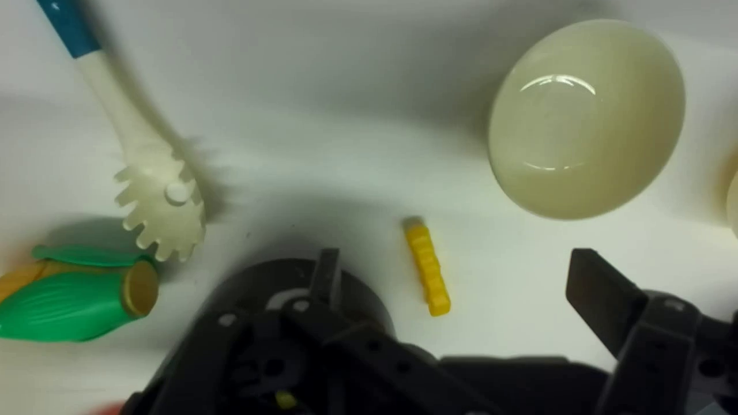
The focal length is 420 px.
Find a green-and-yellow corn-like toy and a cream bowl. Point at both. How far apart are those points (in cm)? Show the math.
Green-and-yellow corn-like toy: at (70, 305), depth ≈ 18.1 cm
Cream bowl: at (588, 120), depth ≈ 19.8 cm
Offset across the image ≈ 24.5 cm
Depth offset = 19.8 - 18.1 = 1.7 cm
Straight-line distance = sqrt(offset across the image^2 + depth offset^2) = sqrt(24.5^2 + 1.7^2) = 24.6 cm
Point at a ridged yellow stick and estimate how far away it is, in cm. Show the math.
Pixel: (428, 269)
Edge pixels: (413, 222), (443, 314)
Apparent size = sqrt((443 - 413)^2 + (314 - 222)^2) = 97 px
Physical size ≈ 5.4 cm
Distance = focal length * physical size / apparent size = 420 * 5.4 / 97 = 23.4 cm
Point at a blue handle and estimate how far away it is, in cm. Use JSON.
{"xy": [69, 27], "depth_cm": 17.0}
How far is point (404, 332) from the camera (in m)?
0.251
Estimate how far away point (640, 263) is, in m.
0.242
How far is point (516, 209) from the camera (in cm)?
22.5
